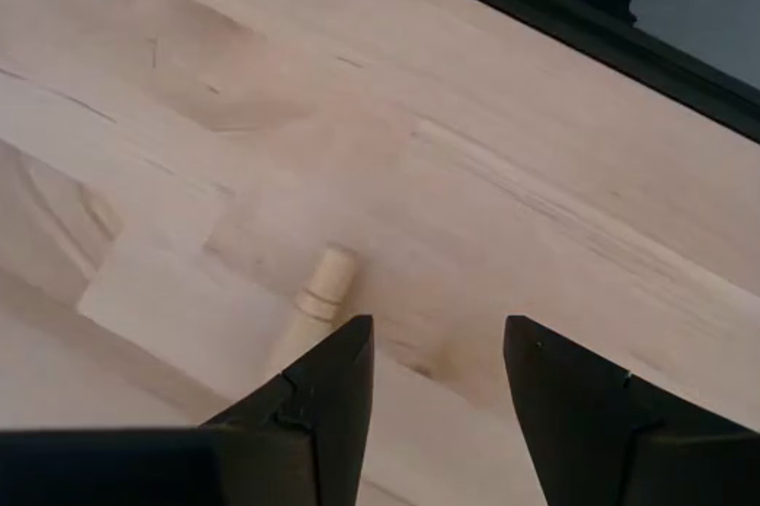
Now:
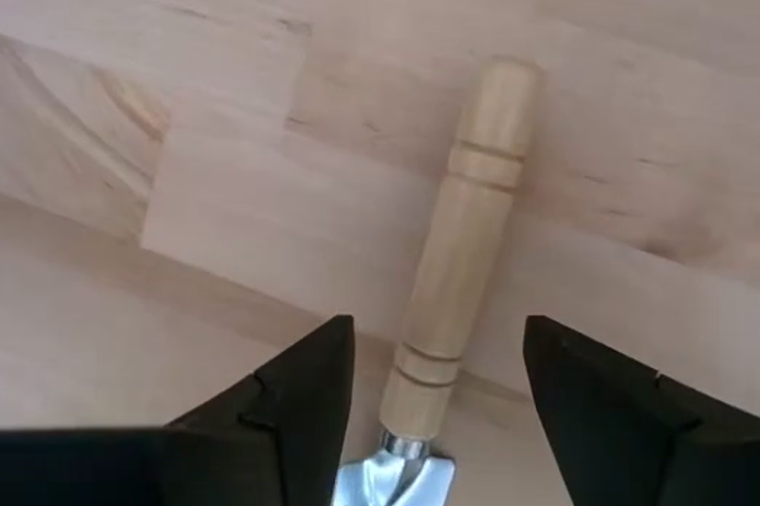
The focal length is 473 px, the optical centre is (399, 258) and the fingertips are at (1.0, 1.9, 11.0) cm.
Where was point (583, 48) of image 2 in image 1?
[390, 243]
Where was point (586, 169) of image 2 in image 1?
[383, 314]
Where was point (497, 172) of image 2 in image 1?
[321, 310]
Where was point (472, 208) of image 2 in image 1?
[301, 329]
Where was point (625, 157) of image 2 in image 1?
[406, 308]
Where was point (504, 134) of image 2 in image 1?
[328, 289]
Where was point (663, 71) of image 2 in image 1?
[434, 263]
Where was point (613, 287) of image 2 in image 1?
[394, 392]
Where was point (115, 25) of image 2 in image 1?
[101, 160]
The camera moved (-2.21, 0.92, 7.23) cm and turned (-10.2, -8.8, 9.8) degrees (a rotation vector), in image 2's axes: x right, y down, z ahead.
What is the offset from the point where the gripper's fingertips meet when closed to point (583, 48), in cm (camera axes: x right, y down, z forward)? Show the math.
Same point in image 1: (390, 243)
Lens distortion: small
Corrected for the turn = (390, 243) rotated by (10.2, 8.8, -9.8) degrees = (454, 153)
Disparity in x = 454 - 583 = -129 px
Pixels from centre = 454 - 399 = 55 px
Depth = (focal length * move right - pixels from centre * move ahead) / disparity = (473 * (-2.21) - 55 * 7.23) / (-129) = (-1045.33 - 397.65) / (-129) = -1442.98 / (-129) = 11.2 cm
Right of the camera = (x - centre x) * depth / focal length = (583 - 399) * 11.2 / 473 = 4.4 cm
Down from the camera = (y - centre y) * depth / focal length = (48 - 258) * 11.2 / 473 = -5.0 cm
Offset = (right, down, depth) - fingertips = (4.4, -5.0, 11.2) - (1.0, 1.9, 11.0) = (3.4, -6.9, 0.2) cm
Would closing now pinch that exact spot? no
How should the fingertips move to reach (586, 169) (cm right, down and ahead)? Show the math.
Same point in image 1: (383, 314)
Lens distortion: small
Corrected for the turn = (383, 314) rotated by (10.2, 8.8, -9.8) degrees = (458, 226)
Disparity in x = 458 - 586 = -128 px
Pixels from centre = 458 - 399 = 59 px
Depth = (focal length * move right - pixels from centre * move ahead) / disparity = (473 * (-2.21) - 59 * 7.23) / (-128) = (-1045.33 - 426.57) / (-128) = -1471.9 / (-128) = 11.5 cm
Right of the camera = (x - centre x) * depth / focal length = (586 - 399) * 11.5 / 473 = 4.5 cm
Down from the camera = (y - centre y) * depth / focal length = (169 - 258) * 11.5 / 473 = -2.2 cm
Offset = (right, down, depth) - fingertips = (4.5, -2.2, 11.5) - (1.0, 1.9, 11.0) = (3.5, -4.1, 0.5) cm
Would closing now pinch that exact spot? no
